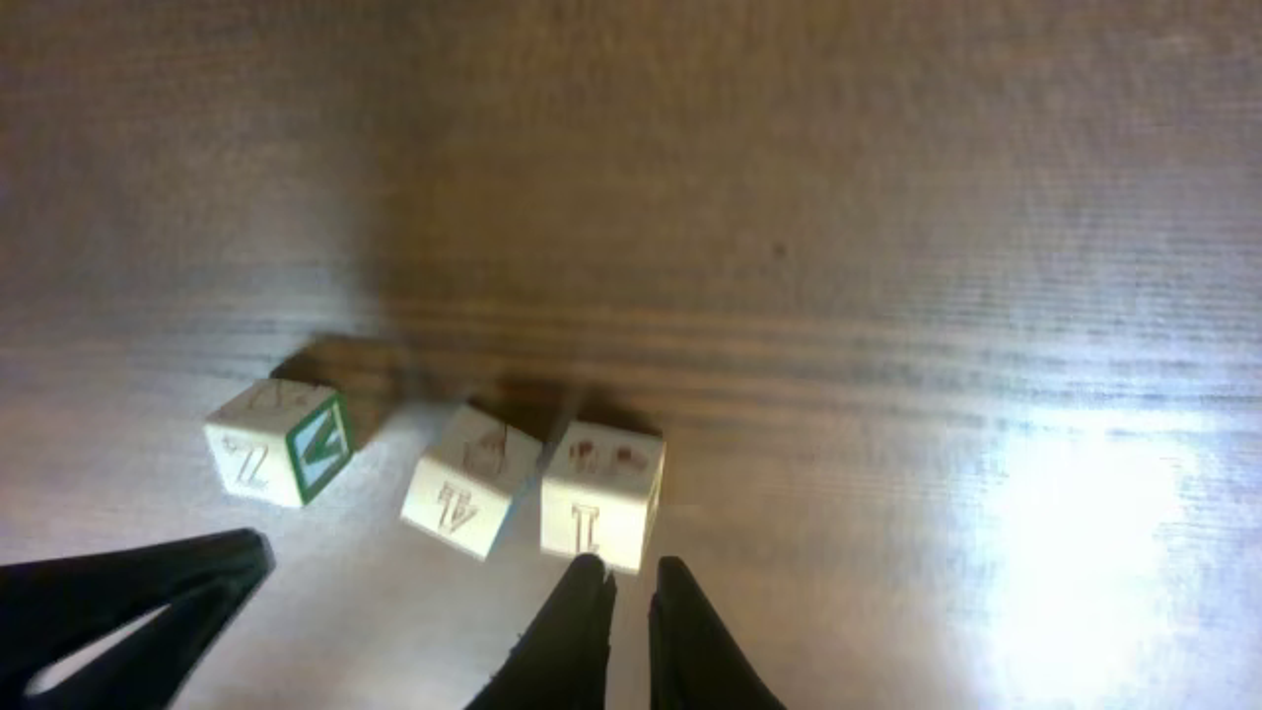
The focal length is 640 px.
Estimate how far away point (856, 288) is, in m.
0.165
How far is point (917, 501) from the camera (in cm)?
18.8
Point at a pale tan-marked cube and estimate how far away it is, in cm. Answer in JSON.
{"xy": [476, 466], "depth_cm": 18.9}
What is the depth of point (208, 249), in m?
0.207
